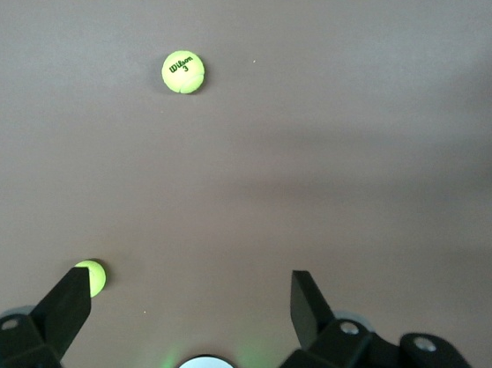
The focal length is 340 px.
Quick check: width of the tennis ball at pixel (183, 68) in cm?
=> 7 cm
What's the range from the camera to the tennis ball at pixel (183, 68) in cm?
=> 53 cm
